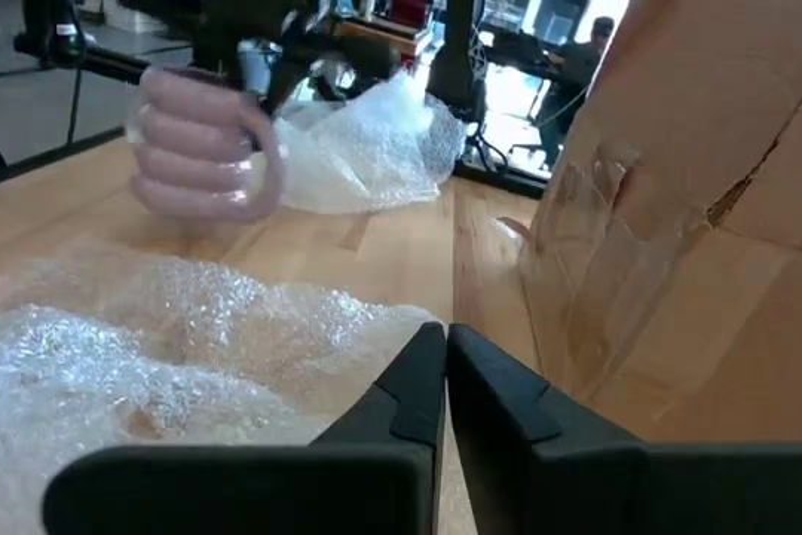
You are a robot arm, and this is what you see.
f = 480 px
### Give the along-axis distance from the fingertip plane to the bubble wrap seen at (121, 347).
Something like 141 millimeters.

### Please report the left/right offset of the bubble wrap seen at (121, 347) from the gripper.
176 millimeters to the left to line up with the bubble wrap seen at (121, 347).

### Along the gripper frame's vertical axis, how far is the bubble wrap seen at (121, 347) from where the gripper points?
The TCP, moving up or down in the tool frame to center on the bubble wrap seen at (121, 347), needs to go 80 millimeters down.

